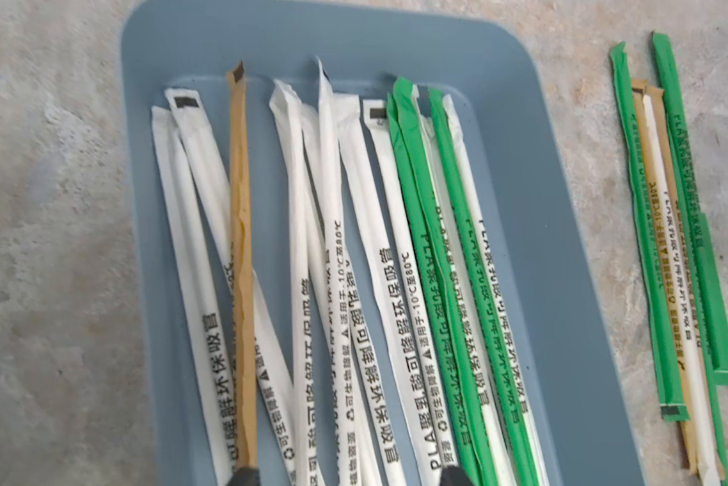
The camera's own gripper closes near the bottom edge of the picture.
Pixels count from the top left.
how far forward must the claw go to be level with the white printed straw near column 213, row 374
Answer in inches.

2.3 inches

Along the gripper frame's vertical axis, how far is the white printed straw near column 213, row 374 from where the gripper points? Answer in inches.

down 1.0 inches

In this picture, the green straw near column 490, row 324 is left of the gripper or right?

right

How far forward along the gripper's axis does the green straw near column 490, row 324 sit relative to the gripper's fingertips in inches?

3.8 inches

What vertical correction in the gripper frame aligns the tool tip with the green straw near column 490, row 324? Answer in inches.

down 1.4 inches

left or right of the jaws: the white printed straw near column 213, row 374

left

